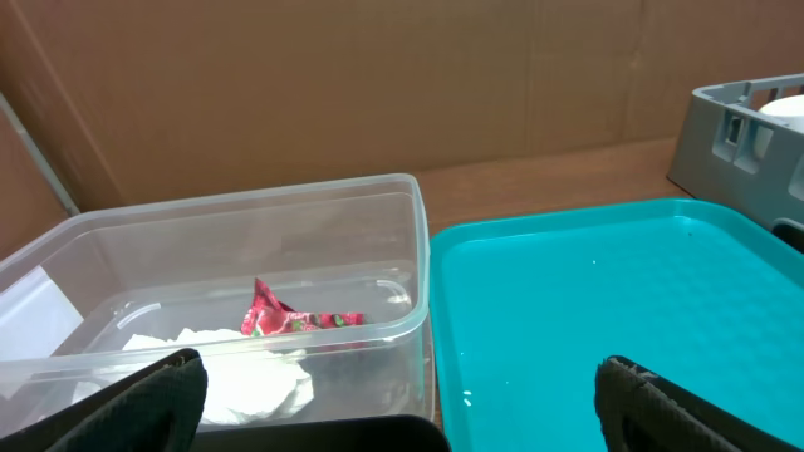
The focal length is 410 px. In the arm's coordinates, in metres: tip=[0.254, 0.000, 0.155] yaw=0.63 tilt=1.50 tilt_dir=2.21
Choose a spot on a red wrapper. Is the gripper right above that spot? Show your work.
Red wrapper: at (271, 318)
Where the gripper would land: below the picture
Error right in the picture ≈ -0.123 m
Error up in the picture ≈ 0.181 m
Picture right, in the arm's axes = (cos(yaw), sin(yaw)) = (cos(0.63), sin(0.63)) = (0.808, 0.589)
Picture up, in the arm's axes = (-sin(yaw), cos(yaw)) = (-0.589, 0.808)
Move = error right × picture right + error up × picture up = -0.123 × (0.808, 0.589) + 0.181 × (-0.589, 0.808) = (-0.206, 0.074) m
New position = tip + move = (0.254, 0.000) + (-0.206, 0.074) = (0.048, 0.074) m
Length of the move = √((-0.206)² + 0.074²) = 0.219 m
Lined up (within 0.02 m)? 0.219 ≥ 0.02, so no
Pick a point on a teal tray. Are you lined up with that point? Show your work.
Teal tray: at (655, 281)
Where the gripper would land: below the picture
Error right in the picture ≈ 0.195 m
Error up in the picture ≈ 0.208 m
Picture right, in the arm's axes = (cos(yaw), sin(yaw)) = (cos(0.63), sin(0.63)) = (0.808, 0.589)
Picture up, in the arm's axes = (-sin(yaw), cos(yaw)) = (-0.589, 0.808)
Move = error right × picture right + error up × picture up = 0.195 × (0.808, 0.589) + 0.208 × (-0.589, 0.808) = (0.035, 0.283) m
New position = tip + move = (0.254, 0.000) + (0.035, 0.283) = (0.289, 0.283) m
Length of the move = √(0.035² + 0.283²) = 0.285 m
Lined up (within 0.02 m)? 0.285 ≥ 0.02, so no
